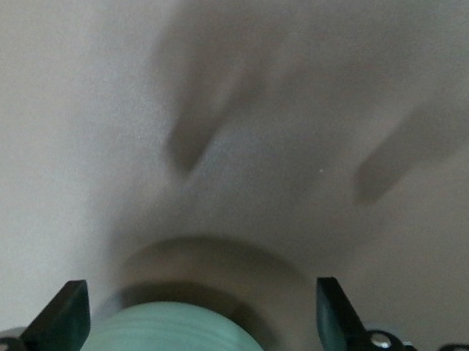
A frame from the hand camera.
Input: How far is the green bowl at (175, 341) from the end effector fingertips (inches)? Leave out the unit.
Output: 1.6
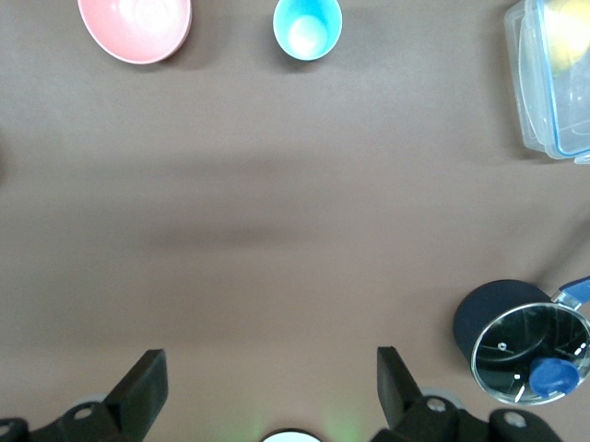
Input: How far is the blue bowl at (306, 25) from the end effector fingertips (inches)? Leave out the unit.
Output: 17.1
